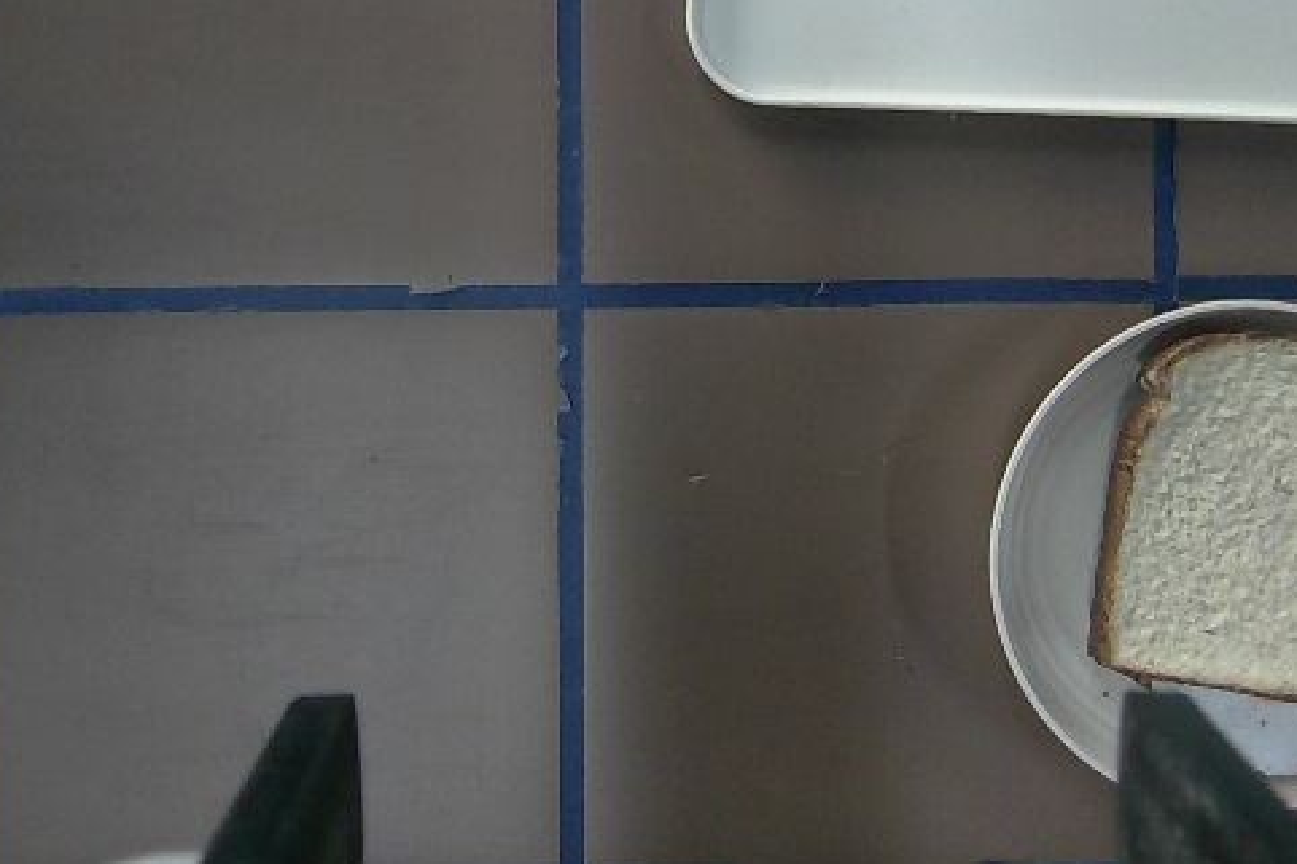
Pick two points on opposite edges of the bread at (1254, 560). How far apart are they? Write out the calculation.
Real size ~ 13.2 cm
Endpoints: (1243, 689), (1275, 338)
Size in the image = sqrt((1275 - 1243)**2 + (689 - 338)**2) = 352 px
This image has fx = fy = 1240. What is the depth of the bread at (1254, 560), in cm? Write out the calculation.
Depth = focal length * real size / size in the image = 1240 * 13.2 / 352 = 46.5 cm
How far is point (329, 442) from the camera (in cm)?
49.8
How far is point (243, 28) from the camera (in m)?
0.496
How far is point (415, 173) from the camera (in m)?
0.498
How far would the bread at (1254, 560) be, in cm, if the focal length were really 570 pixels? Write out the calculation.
Depth = focal length * real size / size in the image = 570 * 13.2 / 352 = 21.4 cm
